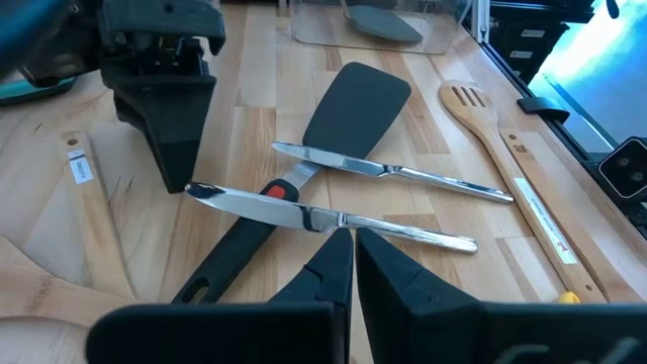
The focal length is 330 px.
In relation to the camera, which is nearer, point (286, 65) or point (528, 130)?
point (528, 130)

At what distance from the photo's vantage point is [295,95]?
375 millimetres

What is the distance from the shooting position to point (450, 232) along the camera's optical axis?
269mm

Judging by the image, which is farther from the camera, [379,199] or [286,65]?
[286,65]

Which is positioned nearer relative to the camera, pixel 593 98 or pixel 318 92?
pixel 318 92

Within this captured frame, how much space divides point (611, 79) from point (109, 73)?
3.11 meters

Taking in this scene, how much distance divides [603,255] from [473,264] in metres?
0.11

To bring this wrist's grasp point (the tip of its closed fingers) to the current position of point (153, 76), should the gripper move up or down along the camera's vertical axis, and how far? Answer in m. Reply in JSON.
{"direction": "up", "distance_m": 0.086}

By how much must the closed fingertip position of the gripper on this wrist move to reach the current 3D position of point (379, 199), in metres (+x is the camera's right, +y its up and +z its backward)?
(0.036, 0.007, -0.174)

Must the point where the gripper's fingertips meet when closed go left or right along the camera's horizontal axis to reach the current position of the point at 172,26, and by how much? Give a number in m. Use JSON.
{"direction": "left", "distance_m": 0.088}

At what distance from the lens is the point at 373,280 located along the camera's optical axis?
0.08m

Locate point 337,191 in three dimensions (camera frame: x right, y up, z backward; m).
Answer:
(0.010, -0.005, -0.285)

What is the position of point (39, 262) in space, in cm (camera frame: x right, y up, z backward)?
(-19.2, -5.2, -21.8)

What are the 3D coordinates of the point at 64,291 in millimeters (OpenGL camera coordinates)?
(-154, -63, -191)

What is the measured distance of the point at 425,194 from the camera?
0.29 meters

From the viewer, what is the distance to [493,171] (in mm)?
322

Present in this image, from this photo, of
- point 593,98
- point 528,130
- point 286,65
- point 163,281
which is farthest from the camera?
point 593,98

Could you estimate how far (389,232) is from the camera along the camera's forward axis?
25.1 centimetres

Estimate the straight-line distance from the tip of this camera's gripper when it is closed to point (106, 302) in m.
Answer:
0.17

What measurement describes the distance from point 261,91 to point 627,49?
3.40 meters

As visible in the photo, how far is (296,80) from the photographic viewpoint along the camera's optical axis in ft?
1.30

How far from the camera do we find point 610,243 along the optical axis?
27.6 cm

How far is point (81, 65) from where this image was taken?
0.22m

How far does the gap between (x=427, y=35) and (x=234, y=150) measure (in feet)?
1.14

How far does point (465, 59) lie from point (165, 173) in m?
0.44

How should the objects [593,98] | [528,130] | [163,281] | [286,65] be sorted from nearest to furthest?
[163,281] → [528,130] → [286,65] → [593,98]

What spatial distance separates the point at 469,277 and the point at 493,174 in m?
0.12
